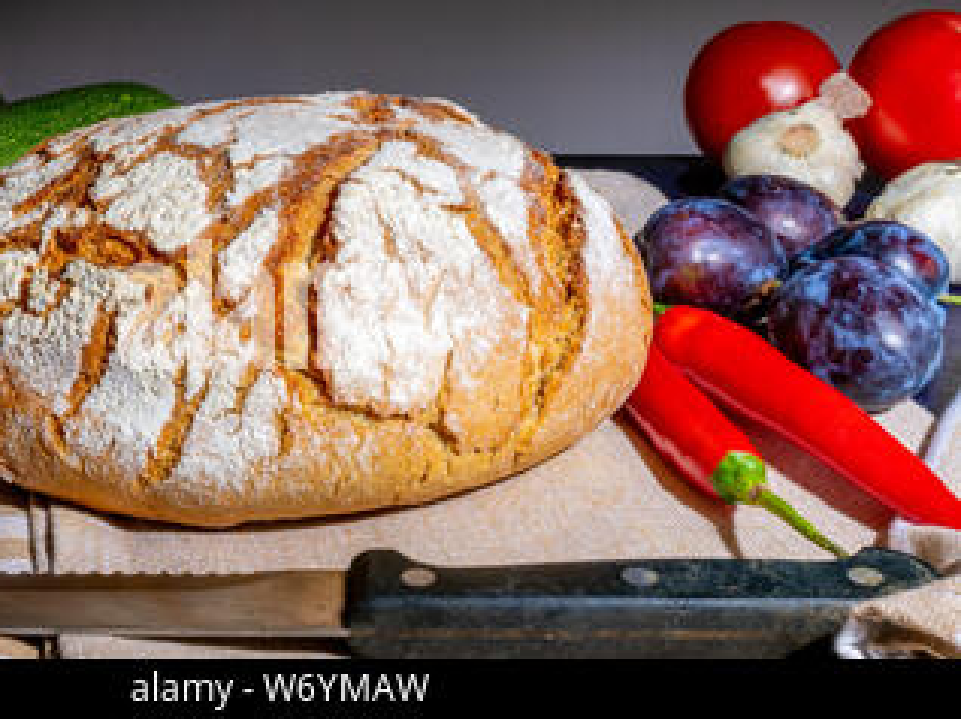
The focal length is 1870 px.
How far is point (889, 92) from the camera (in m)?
0.649
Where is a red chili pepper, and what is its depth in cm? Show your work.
Position in the image: (705, 445)
Edges: (642, 382), (844, 554)
Size in pixels = √((844 - 642)² + (554 - 382)²) = 265 px
True size ≈ 6.6 cm
Distance from the camera = focal length · true size / size in pixels = 1870 · 6.6 / 265 = 46.6 cm
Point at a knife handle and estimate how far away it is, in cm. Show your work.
Position in the image: (611, 605)
Edges: (346, 611), (932, 575)
Size in pixels = √((932 - 346)² + (611 - 575)²) = 587 px
True size ≈ 12.6 cm
Distance from the camera = focal length · true size / size in pixels = 1870 · 12.6 / 587 = 40.1 cm
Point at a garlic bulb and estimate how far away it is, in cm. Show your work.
Position in the image: (799, 149)
Edges: (732, 140), (865, 167)
Size in pixels = √((865 - 732)² + (167 - 140)²) = 136 px
True size ≈ 4.4 cm
Distance from the camera = focal length · true size / size in pixels = 1870 · 4.4 / 136 = 60.5 cm
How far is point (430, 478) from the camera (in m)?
0.443
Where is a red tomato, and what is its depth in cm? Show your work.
Position in the image: (750, 77)
Edges: (687, 119), (817, 37)
Size in pixels = √((817 - 687)² + (119 - 37)²) = 154 px
True size ≈ 5.5 cm
Distance from the camera = focal length · true size / size in pixels = 1870 · 5.5 / 154 = 66.8 cm
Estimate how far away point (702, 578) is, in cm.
40.2
